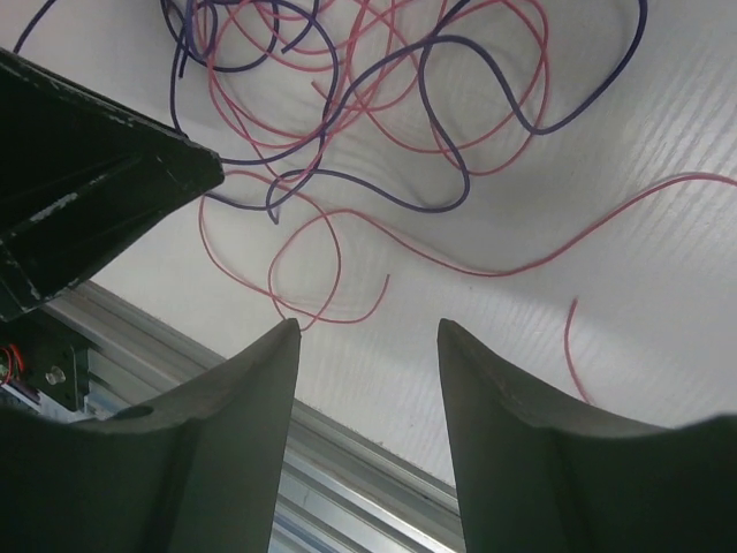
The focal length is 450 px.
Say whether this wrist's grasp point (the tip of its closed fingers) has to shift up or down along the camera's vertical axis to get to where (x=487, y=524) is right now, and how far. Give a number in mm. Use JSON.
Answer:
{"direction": "down", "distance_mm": 32}

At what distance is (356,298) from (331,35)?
0.11 meters

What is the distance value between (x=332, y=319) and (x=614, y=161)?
140 millimetres

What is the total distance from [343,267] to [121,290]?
0.16 m

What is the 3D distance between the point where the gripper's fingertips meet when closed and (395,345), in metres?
0.07

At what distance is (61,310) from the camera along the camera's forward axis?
30.6 centimetres

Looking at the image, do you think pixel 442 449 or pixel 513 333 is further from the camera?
pixel 442 449

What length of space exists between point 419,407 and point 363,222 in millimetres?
96

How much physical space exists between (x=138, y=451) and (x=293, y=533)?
0.951ft

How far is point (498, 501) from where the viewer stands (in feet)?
0.26

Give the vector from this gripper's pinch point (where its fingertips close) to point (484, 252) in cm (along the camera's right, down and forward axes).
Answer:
(4.9, -2.7, 3.8)

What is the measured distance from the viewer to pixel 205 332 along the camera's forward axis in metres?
0.26

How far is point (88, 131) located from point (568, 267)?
17.2cm

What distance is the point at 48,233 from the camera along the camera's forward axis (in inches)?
4.99

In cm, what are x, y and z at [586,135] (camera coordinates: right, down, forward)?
(7.8, -5.0, 16.0)

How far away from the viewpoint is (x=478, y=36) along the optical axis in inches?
6.43

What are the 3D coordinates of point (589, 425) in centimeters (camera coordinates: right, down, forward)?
(3.2, 2.2, 6.6)

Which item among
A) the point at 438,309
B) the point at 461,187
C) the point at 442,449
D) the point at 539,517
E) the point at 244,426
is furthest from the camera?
the point at 442,449

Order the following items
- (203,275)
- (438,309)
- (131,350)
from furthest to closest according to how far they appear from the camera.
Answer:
(131,350)
(203,275)
(438,309)

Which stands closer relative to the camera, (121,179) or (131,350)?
(121,179)

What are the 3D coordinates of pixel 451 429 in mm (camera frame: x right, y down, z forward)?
(23, 43, 127)

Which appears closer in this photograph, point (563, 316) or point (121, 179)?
point (121, 179)

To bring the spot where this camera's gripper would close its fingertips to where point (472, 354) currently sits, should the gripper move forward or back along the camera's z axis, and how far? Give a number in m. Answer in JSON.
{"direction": "back", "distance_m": 0.039}

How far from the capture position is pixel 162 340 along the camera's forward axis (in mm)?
281

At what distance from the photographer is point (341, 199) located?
0.20 metres

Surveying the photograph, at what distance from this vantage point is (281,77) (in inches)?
7.69

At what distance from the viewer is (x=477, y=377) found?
0.10m
